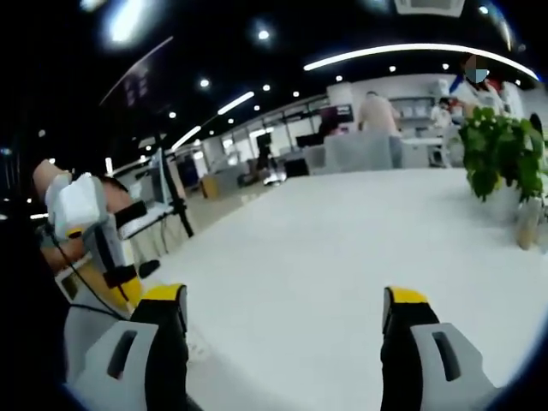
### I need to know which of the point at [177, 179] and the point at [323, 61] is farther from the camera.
the point at [177, 179]

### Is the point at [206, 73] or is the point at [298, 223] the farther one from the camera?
the point at [206, 73]

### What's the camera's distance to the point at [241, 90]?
about 3.78 m

